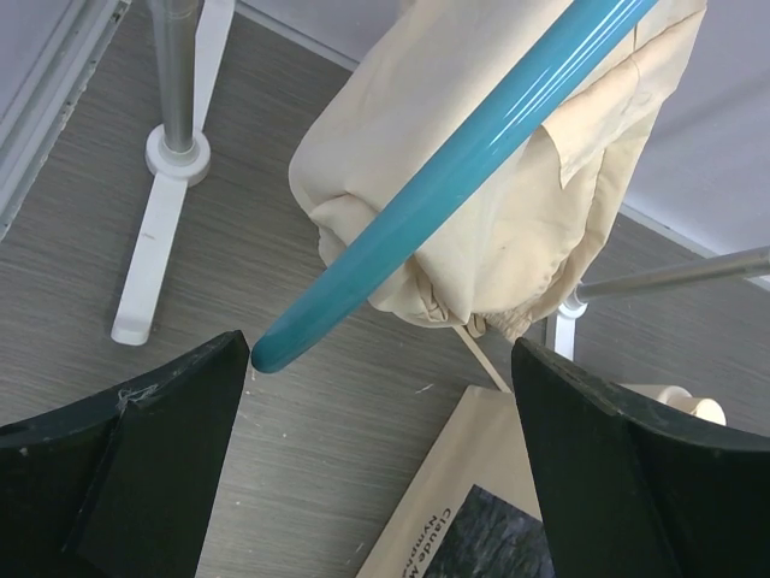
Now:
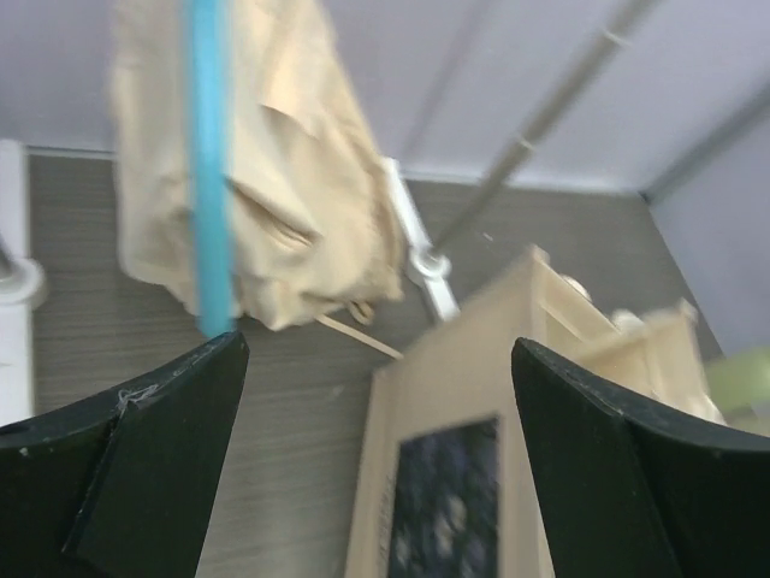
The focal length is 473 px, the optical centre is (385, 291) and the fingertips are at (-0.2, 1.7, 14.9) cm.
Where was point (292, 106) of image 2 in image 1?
[567, 145]
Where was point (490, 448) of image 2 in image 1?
out of view
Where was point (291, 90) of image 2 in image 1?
[581, 133]
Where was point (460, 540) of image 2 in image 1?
out of view
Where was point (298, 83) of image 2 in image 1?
[596, 131]
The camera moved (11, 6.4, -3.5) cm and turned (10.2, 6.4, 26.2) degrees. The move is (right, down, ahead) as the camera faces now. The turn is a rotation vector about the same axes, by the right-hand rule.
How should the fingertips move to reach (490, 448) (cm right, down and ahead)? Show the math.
Match in image 1: out of view, so can't triangulate
Depth by eye ~ 31.2 cm
Right of the camera = (x - centre x) * depth / focal length = (490 - 385) * 31.2 / 473 = 6.9 cm
Down from the camera = (y - centre y) * depth / focal length = (448 - 291) * 31.2 / 473 = 10.4 cm
From the fingertips = (right, down, depth) - fingertips = (6.9, 10.4, 31.2) - (-0.2, 1.7, 14.9) = (7.1, 8.7, 16.3) cm
If I closed now, would that point be between the fingertips? no
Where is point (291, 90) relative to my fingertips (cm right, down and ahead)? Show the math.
Match in image 1: (581, 133)
Lens distortion: small
Without the rotation = (581, 133) rotated by (-10.2, -6.4, -26.2) degrees = (451, 171)
Shift in x = 451 - 291 = 160 px
Pixels from centre = 451 - 385 = 66 px
Depth = (focal length * move right - pixels from centre * move ahead) / shift = (473 * 11 - 66 * (-3.5)) / 160 = (5203 - (-231)) / 160 = 5434 / 160 = 34.0 cm
Right of the camera = (x - centre x) * depth / focal length = (291 - 385) * 34.0 / 473 = -6.8 cm
Down from the camera = (y - centre y) * depth / focal length = (90 - 291) * 34.0 / 473 = -14.4 cm
From the fingertips = (right, down, depth) - fingertips = (-6.8, -14.4, 34.0) - (-0.2, 1.7, 14.9) = (-6.6, -16.1, 19.1) cm
If I closed now, would that point be between the fingertips? no
